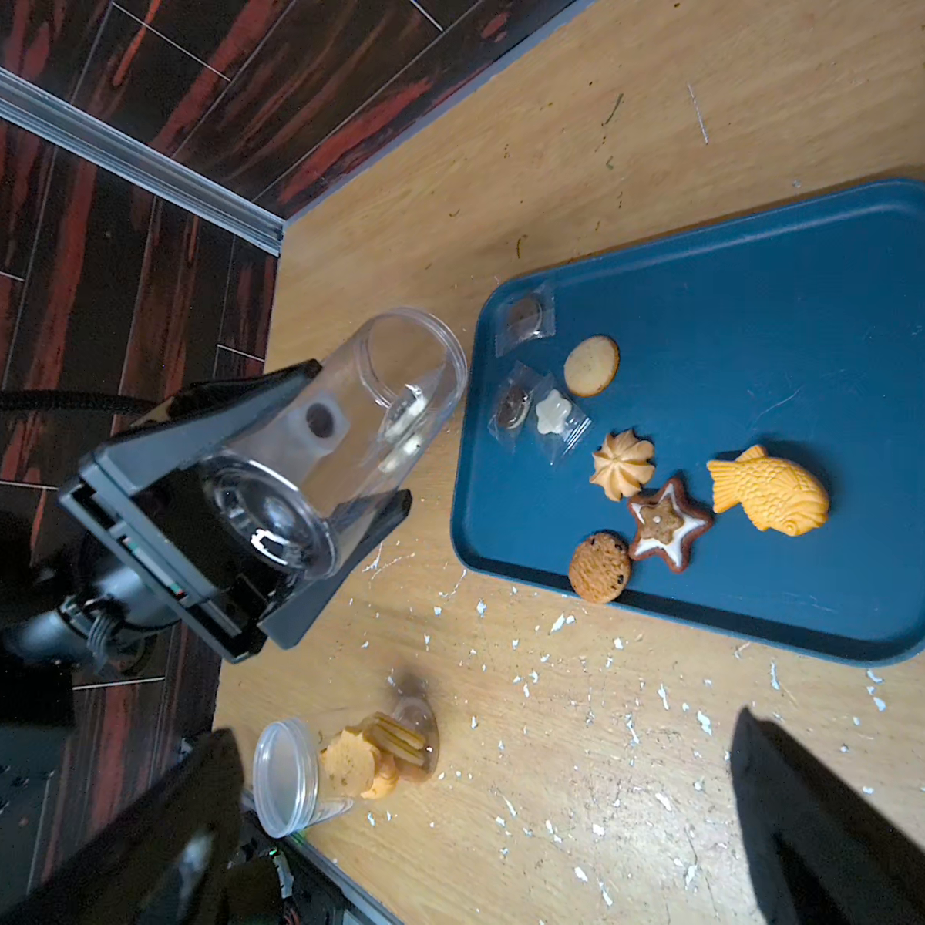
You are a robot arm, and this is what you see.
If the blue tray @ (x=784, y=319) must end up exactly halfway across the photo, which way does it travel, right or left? Left
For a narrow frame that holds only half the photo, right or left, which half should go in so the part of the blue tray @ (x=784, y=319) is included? Right
